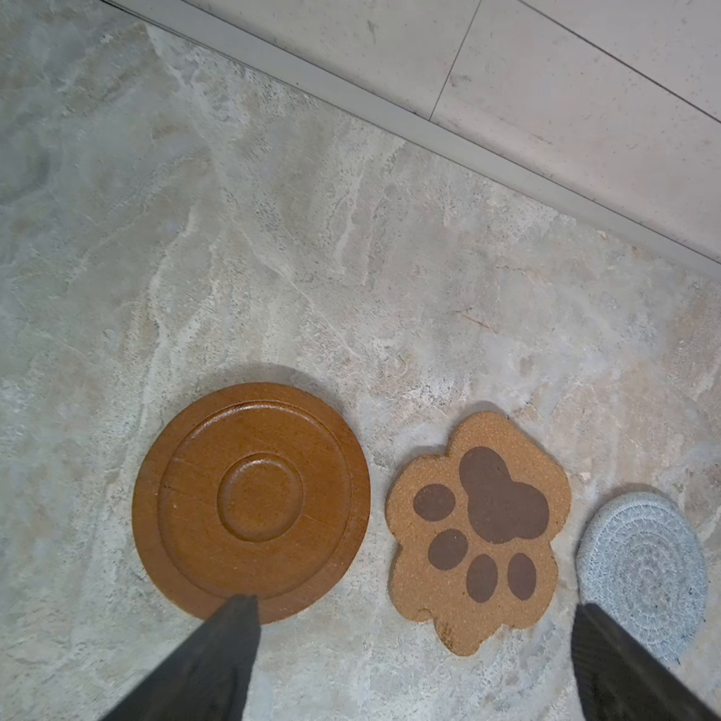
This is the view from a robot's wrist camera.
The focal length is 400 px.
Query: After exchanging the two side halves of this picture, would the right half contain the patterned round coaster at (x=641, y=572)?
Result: no
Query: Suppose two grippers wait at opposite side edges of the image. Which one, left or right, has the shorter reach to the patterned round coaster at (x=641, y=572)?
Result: right
